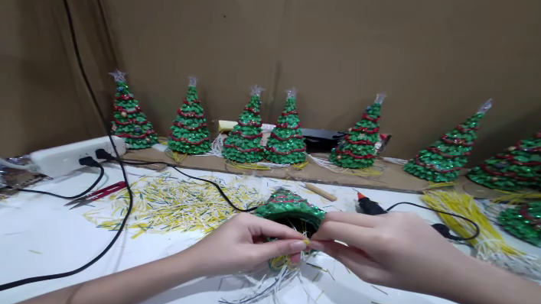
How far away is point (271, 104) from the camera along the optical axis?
60.0 centimetres

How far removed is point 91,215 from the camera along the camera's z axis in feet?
1.02

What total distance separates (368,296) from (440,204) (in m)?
0.29

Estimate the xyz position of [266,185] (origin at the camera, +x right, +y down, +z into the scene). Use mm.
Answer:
(-8, 88, 470)

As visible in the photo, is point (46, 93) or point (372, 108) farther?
point (372, 108)

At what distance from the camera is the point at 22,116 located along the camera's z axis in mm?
372

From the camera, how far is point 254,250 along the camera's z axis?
18.7cm

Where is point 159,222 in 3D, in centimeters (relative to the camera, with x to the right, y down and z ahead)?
(-16.2, 13.2, 31.4)

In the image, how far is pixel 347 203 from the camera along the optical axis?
0.44 metres

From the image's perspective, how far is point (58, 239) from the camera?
10.03 inches

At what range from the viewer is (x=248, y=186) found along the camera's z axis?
0.46 m

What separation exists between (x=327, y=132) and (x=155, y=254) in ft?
1.80

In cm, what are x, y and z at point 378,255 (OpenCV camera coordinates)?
(7.8, 9.7, 16.1)

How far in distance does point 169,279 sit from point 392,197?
0.45 metres

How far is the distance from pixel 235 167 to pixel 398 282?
40.7cm

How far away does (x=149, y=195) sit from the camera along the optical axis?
380mm

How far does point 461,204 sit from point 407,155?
0.24 meters

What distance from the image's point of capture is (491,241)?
0.33m

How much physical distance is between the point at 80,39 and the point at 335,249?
638 millimetres
